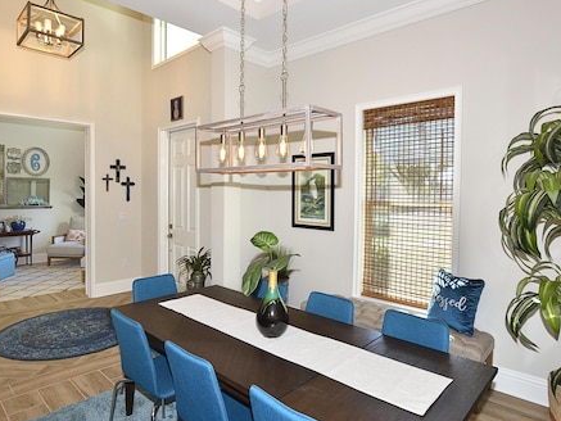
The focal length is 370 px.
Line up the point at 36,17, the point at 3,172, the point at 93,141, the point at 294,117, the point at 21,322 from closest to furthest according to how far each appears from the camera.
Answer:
1. the point at 294,117
2. the point at 36,17
3. the point at 21,322
4. the point at 93,141
5. the point at 3,172

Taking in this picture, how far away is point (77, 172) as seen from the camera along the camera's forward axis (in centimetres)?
803

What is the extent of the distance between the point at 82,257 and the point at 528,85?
23.6ft

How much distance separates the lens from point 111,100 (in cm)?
511

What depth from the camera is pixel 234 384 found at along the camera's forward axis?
153 cm

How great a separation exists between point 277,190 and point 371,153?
1.16 metres

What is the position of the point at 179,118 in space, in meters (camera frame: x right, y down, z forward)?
(-1.28, -1.16, 4.61)

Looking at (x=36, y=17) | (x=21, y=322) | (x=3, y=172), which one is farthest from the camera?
(x=3, y=172)

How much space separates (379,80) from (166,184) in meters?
3.11

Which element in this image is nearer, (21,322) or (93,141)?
(21,322)

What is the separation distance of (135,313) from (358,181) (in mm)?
2220

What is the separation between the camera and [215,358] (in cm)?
174

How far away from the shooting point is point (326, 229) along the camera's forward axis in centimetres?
375

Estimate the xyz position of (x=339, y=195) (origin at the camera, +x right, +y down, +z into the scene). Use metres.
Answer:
(0.57, -0.15, 3.65)

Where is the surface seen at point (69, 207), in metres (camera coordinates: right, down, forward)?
(-4.58, -0.08, 8.00)

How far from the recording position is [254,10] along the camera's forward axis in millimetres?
3342

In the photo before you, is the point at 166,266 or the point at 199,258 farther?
the point at 166,266

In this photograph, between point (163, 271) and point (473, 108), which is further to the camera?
point (163, 271)

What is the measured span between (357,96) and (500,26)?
1203 mm

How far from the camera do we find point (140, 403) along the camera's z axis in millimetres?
2651

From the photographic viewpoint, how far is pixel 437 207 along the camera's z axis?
305 cm

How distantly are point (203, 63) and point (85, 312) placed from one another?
3.25 m

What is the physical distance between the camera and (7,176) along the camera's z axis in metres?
7.08
